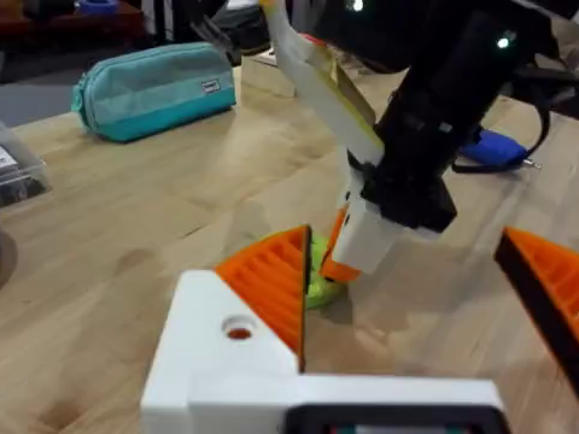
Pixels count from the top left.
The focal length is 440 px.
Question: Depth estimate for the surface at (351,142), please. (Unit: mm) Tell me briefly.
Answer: From where the picture was taken, the surface at (351,142) is about 285 mm away.

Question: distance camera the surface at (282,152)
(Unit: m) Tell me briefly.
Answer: The camera sees the surface at (282,152) at a depth of 0.603 m.

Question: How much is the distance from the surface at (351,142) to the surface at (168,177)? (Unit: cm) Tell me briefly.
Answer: The Euclidean distance from the surface at (351,142) to the surface at (168,177) measures 29.9 cm.

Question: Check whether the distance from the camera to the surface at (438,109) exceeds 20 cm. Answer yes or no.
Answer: yes

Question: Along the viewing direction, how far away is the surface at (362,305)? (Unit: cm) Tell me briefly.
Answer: Along the camera's viewing axis, the surface at (362,305) is 39.1 cm out.

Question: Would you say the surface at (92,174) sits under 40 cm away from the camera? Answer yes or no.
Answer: no

